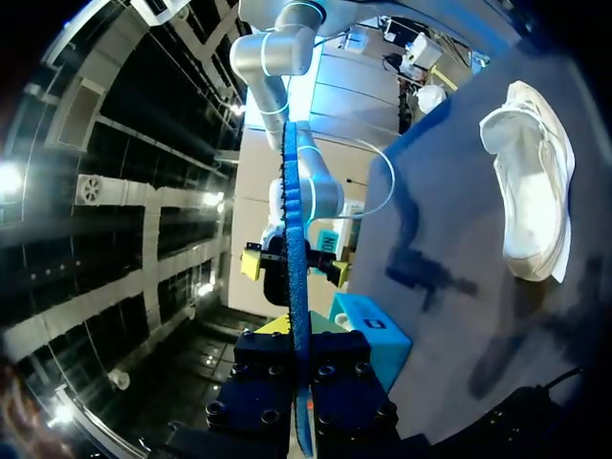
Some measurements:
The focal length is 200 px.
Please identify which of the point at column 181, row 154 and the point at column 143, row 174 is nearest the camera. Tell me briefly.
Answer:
Should be the point at column 143, row 174.
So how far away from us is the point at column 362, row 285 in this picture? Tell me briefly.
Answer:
Depth: 2.7 feet.
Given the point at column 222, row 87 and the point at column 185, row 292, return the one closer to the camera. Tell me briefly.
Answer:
The point at column 222, row 87, I think.
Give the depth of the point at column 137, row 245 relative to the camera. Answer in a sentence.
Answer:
Its depth is about 12.9 feet.
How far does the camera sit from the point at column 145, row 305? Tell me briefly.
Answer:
13.8 feet from the camera.
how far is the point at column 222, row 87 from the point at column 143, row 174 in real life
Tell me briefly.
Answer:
About 12.7 feet apart.
